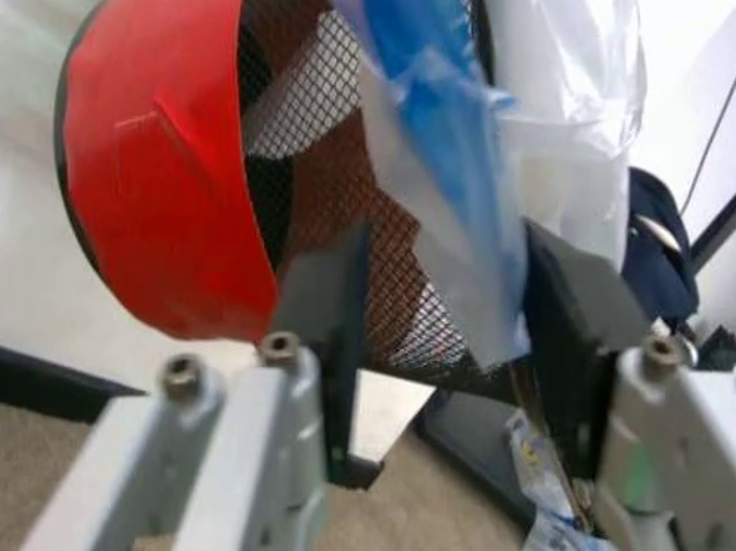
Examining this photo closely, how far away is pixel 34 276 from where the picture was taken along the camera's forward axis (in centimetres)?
47.2

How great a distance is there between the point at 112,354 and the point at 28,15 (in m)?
0.28

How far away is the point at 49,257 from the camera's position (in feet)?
1.54

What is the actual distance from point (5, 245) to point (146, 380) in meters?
0.18

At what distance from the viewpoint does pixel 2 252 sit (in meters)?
0.45

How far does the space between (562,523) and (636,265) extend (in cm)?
48.4

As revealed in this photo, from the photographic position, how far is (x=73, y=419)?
55.6cm

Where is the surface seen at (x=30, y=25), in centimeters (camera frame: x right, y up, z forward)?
(-24.3, 13.6, 35.8)

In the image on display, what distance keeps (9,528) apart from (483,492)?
931 mm

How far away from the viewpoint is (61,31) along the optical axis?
366 mm

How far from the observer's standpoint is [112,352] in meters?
0.54

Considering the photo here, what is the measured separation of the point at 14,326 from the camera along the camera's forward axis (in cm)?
49.0

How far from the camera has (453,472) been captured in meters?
1.12

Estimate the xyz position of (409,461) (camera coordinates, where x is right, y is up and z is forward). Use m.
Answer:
(0.090, -0.293, 1.011)

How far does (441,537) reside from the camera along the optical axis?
3.107ft

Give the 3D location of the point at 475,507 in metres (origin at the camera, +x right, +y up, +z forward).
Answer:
(0.252, -0.403, 1.105)
